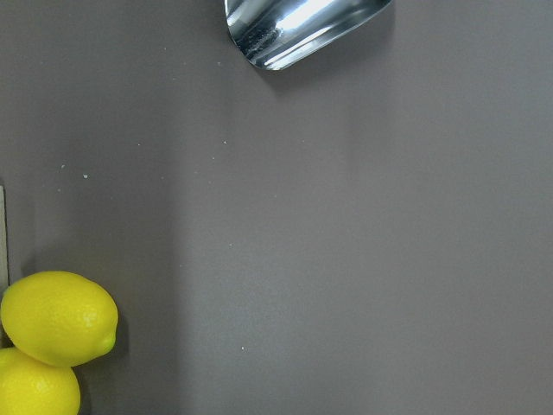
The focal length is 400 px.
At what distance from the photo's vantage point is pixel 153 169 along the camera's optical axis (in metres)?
0.335

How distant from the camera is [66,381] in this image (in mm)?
318

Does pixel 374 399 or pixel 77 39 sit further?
pixel 374 399

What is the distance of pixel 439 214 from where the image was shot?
349 millimetres

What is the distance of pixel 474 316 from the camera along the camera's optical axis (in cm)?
36.2

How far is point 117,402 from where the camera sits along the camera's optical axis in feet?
1.177

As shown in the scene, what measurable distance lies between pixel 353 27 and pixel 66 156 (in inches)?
9.91

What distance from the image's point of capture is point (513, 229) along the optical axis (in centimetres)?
35.4

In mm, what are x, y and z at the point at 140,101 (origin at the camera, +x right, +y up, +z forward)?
(-112, 86, 328)

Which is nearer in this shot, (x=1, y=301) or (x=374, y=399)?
(x=1, y=301)

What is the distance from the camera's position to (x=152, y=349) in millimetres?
354

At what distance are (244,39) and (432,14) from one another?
0.513ft

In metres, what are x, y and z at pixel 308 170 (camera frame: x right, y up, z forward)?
(0.026, 0.030, 0.340)

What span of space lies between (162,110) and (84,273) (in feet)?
0.508

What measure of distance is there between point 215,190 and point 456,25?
24.2 cm

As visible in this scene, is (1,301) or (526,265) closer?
(1,301)

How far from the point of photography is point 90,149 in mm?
331
